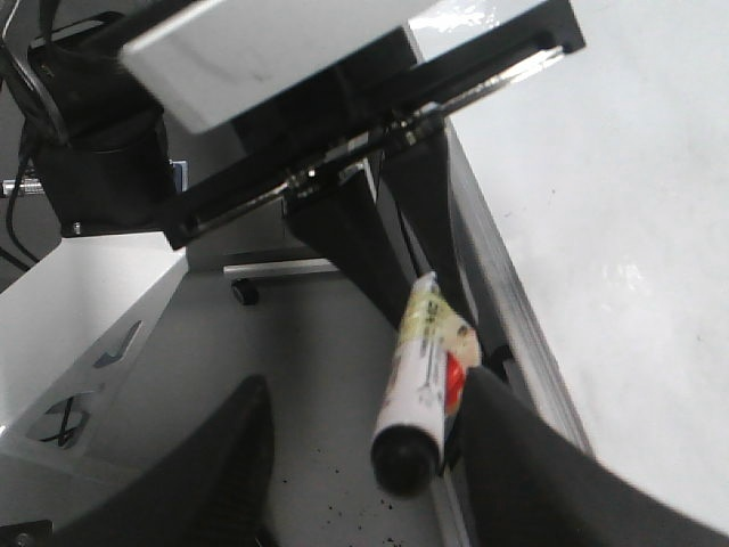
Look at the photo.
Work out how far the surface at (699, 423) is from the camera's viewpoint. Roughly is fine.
246 mm.
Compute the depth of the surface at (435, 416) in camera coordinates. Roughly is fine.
129 mm.
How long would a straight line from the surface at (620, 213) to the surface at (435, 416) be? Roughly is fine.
223 mm.
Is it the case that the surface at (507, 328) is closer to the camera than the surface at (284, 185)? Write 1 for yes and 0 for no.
0
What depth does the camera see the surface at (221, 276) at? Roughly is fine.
1388 mm.
